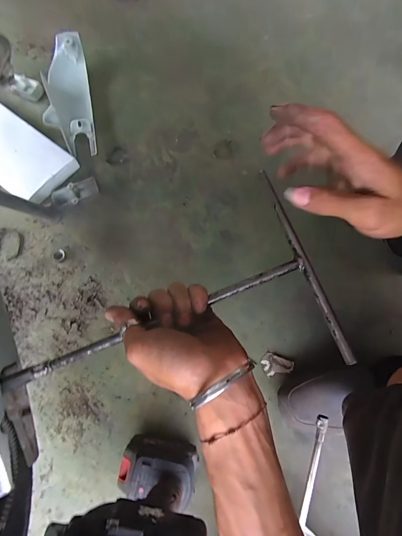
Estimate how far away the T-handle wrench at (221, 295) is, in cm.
26.3
